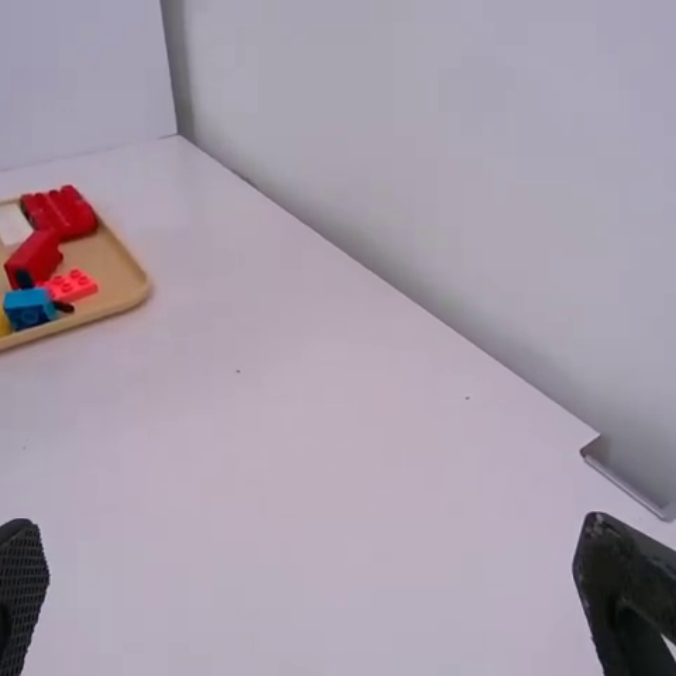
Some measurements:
Gripper needs to go left or right to reach the blue block at (28, 309)? left
Looking at this photo, what's the depth of the blue block at (28, 309)? 44.1cm
